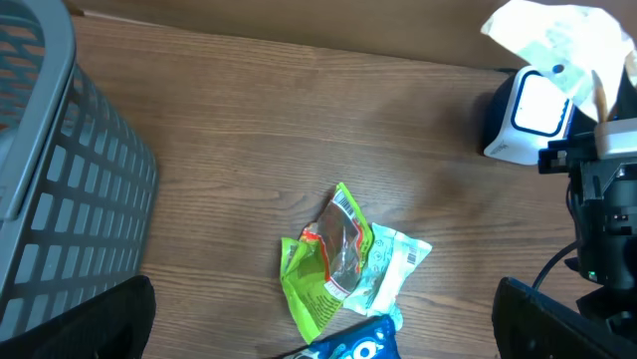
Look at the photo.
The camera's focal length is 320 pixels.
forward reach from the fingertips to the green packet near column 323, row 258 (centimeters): 25.3
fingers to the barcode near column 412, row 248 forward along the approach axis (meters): 0.284
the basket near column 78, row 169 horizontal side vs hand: left
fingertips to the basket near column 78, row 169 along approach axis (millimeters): 174
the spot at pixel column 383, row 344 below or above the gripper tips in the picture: below
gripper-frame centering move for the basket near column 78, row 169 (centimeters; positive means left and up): 20.3, -3.7
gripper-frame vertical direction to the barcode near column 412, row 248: down
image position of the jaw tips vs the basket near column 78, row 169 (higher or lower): lower
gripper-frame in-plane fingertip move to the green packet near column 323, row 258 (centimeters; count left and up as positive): -0.5, -19.6
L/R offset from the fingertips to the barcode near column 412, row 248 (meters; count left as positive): -0.126
